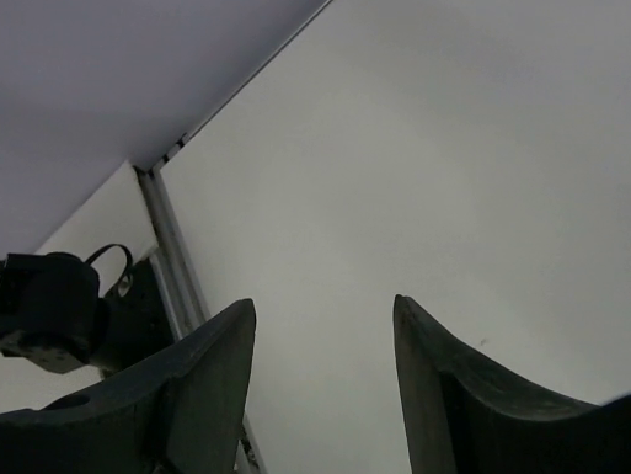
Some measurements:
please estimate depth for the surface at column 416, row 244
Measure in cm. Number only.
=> 37.1
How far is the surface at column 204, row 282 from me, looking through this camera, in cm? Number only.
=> 49.0
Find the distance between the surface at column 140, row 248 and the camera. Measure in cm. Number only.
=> 56.3
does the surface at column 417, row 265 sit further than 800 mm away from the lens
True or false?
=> false
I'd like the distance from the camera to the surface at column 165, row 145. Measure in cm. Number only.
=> 67.8
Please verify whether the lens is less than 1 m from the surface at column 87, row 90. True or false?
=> true
